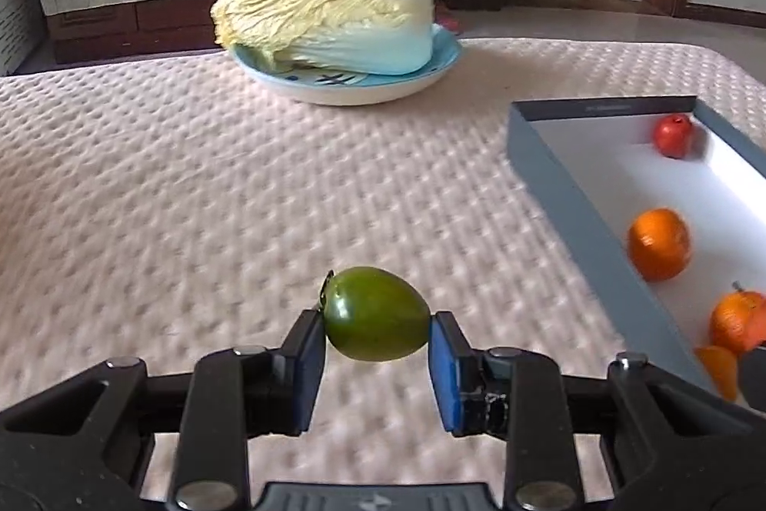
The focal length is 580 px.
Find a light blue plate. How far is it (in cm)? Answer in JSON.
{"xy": [394, 88], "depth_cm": 44.3}
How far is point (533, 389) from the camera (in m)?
0.090
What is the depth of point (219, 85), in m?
0.493
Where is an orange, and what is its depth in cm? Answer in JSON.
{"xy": [658, 238], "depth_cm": 28.1}
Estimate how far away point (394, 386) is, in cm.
24.6
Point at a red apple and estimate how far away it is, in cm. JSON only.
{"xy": [671, 133], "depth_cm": 39.6}
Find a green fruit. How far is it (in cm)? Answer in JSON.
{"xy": [377, 318], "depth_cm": 14.8}
